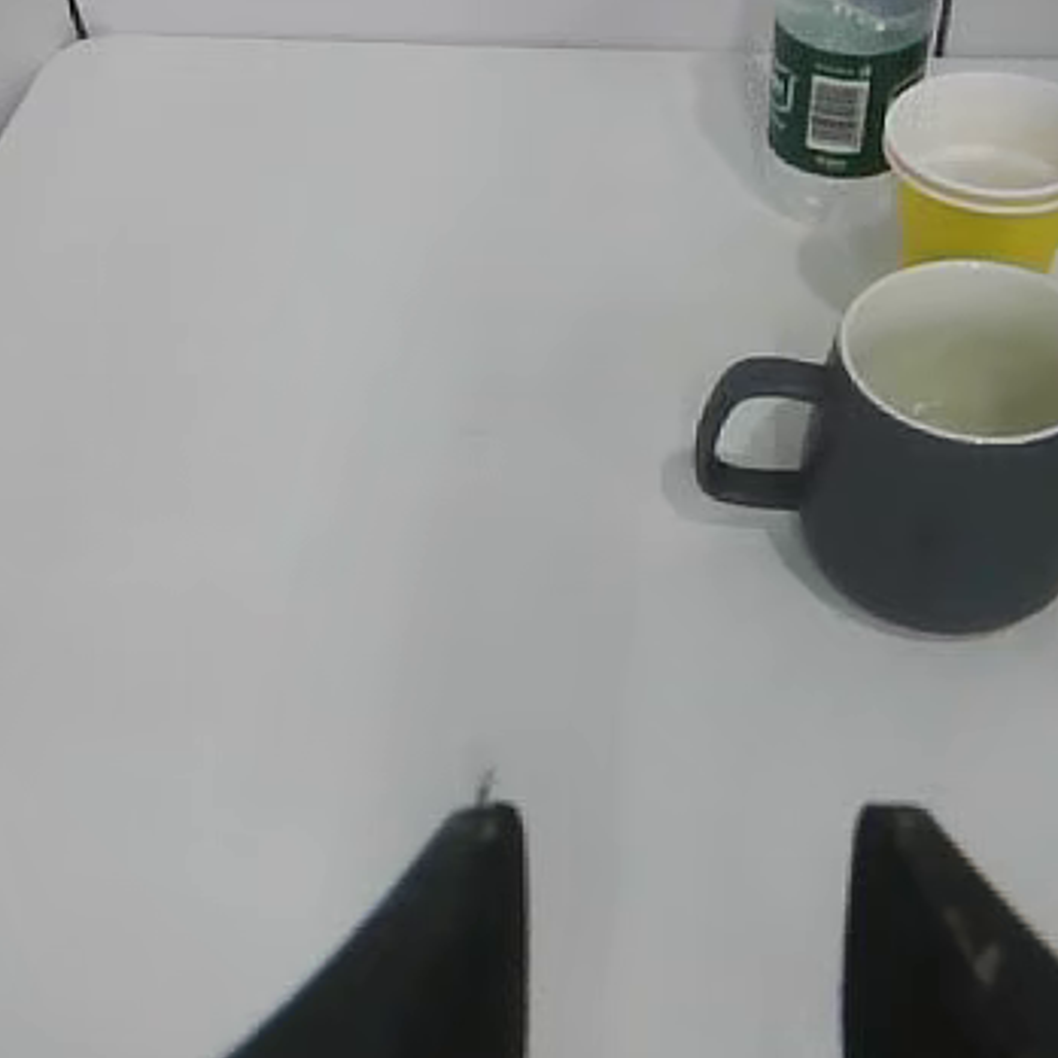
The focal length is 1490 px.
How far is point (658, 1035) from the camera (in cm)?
35.8
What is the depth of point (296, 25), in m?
0.68
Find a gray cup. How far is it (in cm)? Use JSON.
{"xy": [950, 439], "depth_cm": 39.0}
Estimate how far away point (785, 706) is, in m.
0.43
